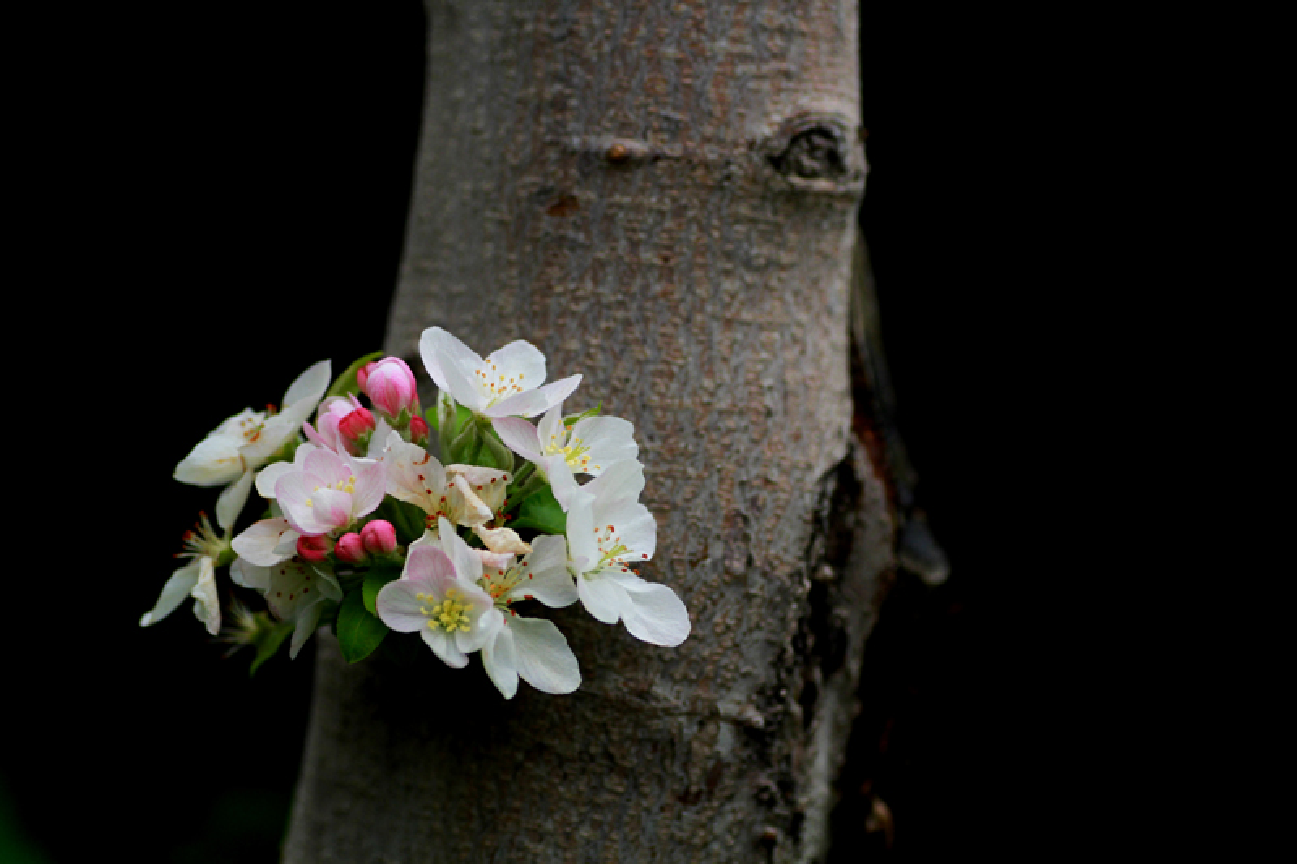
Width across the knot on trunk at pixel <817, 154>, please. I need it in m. 0.029 m.
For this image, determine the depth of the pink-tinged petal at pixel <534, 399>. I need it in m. 0.281 m.
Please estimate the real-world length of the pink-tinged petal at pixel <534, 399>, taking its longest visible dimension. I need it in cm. 2.4 cm.
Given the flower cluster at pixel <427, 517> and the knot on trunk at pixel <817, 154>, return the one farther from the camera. The knot on trunk.
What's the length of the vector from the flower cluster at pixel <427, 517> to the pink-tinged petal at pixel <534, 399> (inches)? 1.5 in.
